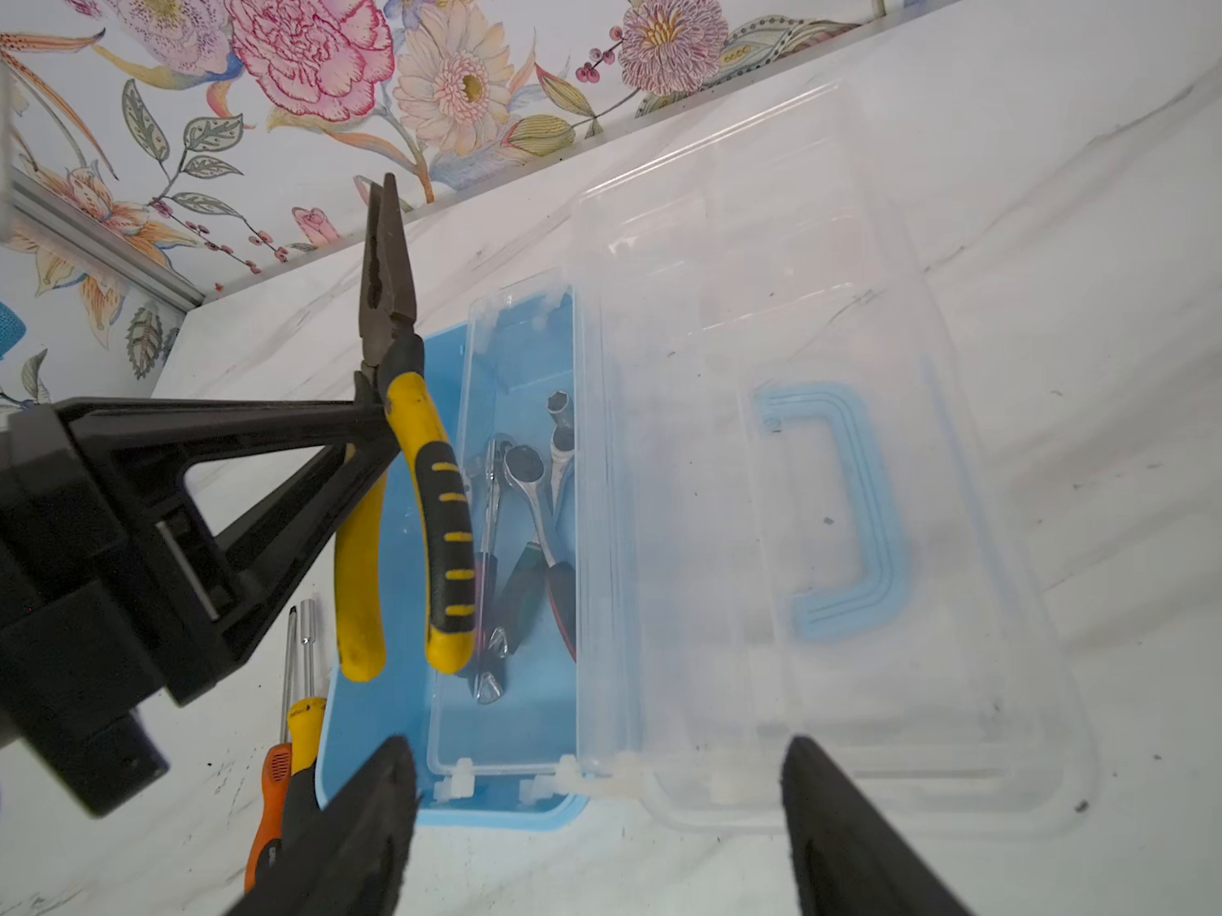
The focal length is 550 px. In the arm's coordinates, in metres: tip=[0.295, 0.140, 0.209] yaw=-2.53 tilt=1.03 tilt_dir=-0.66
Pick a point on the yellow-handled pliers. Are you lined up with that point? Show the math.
Yellow-handled pliers: pixel (389, 380)
Going straight down, the gripper lands at: (774, 771)
Offset right in the picture ≈ -0.069 m
Offset up in the picture ≈ 0.101 m
Picture right, in the arm's axes = (cos(yaw), sin(yaw)) = (cos(-2.53), sin(-2.53)) = (-0.819, -0.574)
Picture up, in the arm's axes = (-sin(yaw), cos(yaw)) = (0.574, -0.819)
Move = offset right × picture right + offset up × picture up = -0.069 × (-0.819, -0.574) + 0.101 × (0.574, -0.819) = (0.114, -0.043) m
New position = tip + move = (0.295, 0.140) + (0.114, -0.043) = (0.409, 0.097) m
Distance to move = √(0.114² + (-0.043)²) = 0.122 m
Lined up (within 0.02 m)? 0.122 ≥ 0.02, so no
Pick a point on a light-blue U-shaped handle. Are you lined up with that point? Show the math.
Light-blue U-shaped handle: pixel (854, 607)
Going straight down, the gripper lands at: (774, 771)
Offset right in the picture ≈ 0.049 m
Offset up in the picture ≈ 0.065 m
Picture right, in the arm's axes = (cos(yaw), sin(yaw)) = (cos(-2.53), sin(-2.53)) = (-0.819, -0.574)
Picture up, in the arm's axes = (-sin(yaw), cos(yaw)) = (0.574, -0.819)
Move = offset right × picture right + offset up × picture up = 0.049 × (-0.819, -0.574) + 0.065 × (0.574, -0.819) = (-0.003, -0.081) m
New position = tip + move = (0.295, 0.140) + (-0.003, -0.081) = (0.292, 0.059) m
Distance to move = √((-0.003)² + (-0.081)²) = 0.081 m
Lined up (within 0.02 m)? 0.081 ≥ 0.02, so no
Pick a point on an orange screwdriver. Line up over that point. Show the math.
Orange screwdriver: pixel (280, 760)
Going straight down, the gripper lands at: (774, 771)
Offset right in the picture ≈ -0.312 m
Offset up in the picture ≈ 0.008 m
Picture right, in the arm's axes = (cos(yaw), sin(yaw)) = (cos(-2.53), sin(-2.53)) = (-0.819, -0.574)
Picture up, in the arm's axes = (-sin(yaw), cos(yaw)) = (0.574, -0.819)
Move = offset right × picture right + offset up × picture up = -0.312 × (-0.819, -0.574) + 0.008 × (0.574, -0.819) = (0.260, 0.173) m
New position = tip + move = (0.295, 0.140) + (0.260, 0.173) = (0.555, 0.313) m
Distance to move = √(0.260² + 0.173²) = 0.312 m
Already lined up (within 0.02 m)? 0.312 ≥ 0.02, so no
